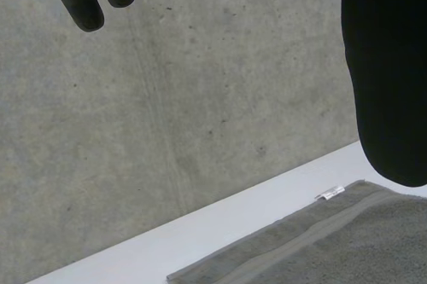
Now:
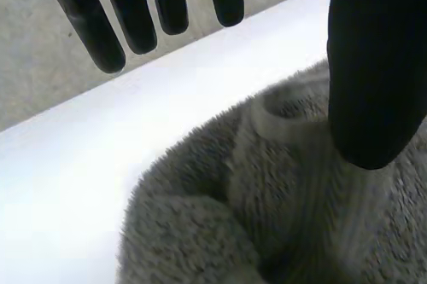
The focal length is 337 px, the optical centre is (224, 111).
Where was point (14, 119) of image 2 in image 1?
out of view
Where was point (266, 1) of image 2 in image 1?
[244, 183]
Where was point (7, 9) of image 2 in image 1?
[17, 186]
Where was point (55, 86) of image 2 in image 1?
[41, 258]
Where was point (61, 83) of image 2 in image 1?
[49, 255]
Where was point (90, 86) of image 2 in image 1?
[76, 258]
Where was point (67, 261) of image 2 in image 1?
out of view
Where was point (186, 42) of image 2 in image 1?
[172, 218]
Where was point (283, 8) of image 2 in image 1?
[260, 193]
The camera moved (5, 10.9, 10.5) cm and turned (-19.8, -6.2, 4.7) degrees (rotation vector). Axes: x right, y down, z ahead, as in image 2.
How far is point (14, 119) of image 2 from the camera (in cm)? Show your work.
In image 1: out of view, so can't triangulate
Depth ≈ 57.8 cm
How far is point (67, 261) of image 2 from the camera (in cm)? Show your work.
In image 1: out of view, so can't triangulate
Depth ≈ 26.1 cm
